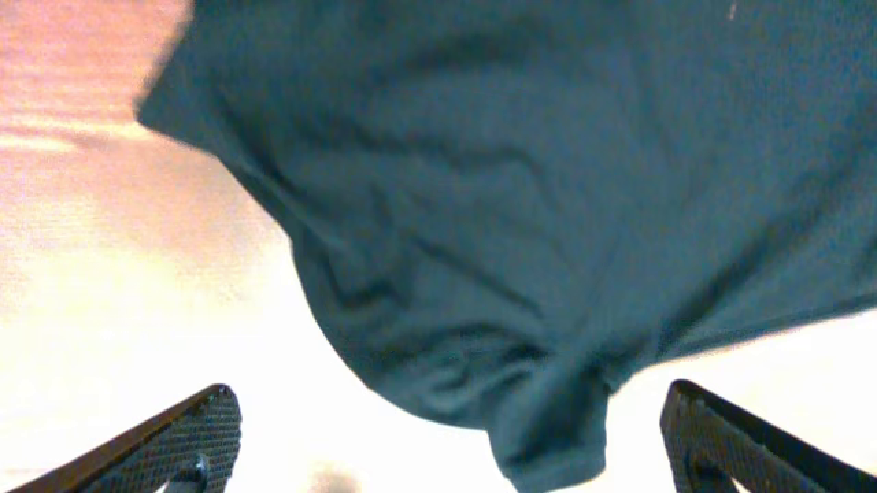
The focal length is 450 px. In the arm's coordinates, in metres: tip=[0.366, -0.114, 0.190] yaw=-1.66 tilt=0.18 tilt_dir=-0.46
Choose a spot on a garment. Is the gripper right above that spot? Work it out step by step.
Garment: at (562, 178)
Going straight down, the gripper lands at: (420, 210)
Offset right in the picture ≈ 0.090 m
Offset up in the picture ≈ 0.021 m
Picture right, in the arm's axes = (cos(yaw), sin(yaw)) = (cos(-1.66), sin(-1.66)) = (-0.089, -0.996)
Picture up, in the arm's axes = (-sin(yaw), cos(yaw)) = (0.996, -0.089)
Move = offset right × picture right + offset up × picture up = 0.090 × (-0.089, -0.996) + 0.021 × (0.996, -0.089) = (0.013, -0.092) m
Target = tip + move = (0.366, -0.114) + (0.013, -0.092) = (0.379, -0.206) m
Length of the move = √(0.013² + (-0.092)²) = 0.093 m
Lined up (within 0.02 m)? 0.093 ≥ 0.02, so no
